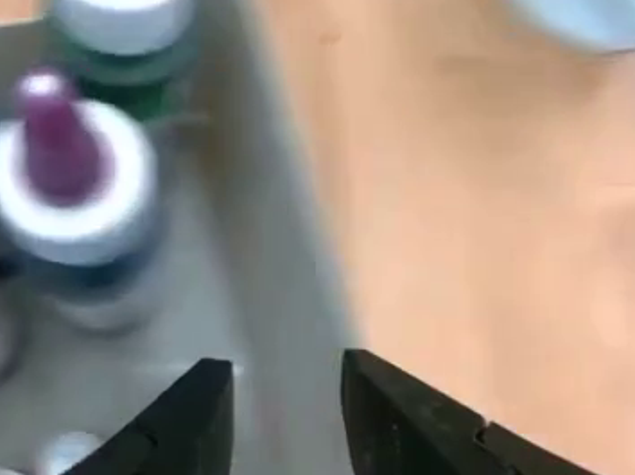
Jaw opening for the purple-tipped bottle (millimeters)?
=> 11 mm
